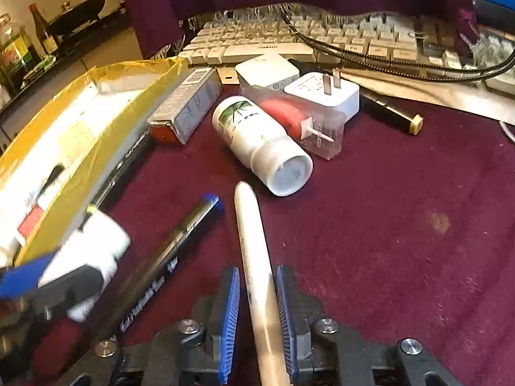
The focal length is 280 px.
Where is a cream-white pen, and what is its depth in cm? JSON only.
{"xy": [258, 279], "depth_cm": 11.4}
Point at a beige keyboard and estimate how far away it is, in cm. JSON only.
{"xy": [316, 33], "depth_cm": 24.4}
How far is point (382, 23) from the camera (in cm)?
22.8
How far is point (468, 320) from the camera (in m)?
0.088
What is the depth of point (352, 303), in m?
0.111
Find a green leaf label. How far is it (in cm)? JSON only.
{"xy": [238, 111], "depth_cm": 16.7}
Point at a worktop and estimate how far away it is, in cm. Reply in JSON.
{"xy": [426, 243], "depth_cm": 11.8}
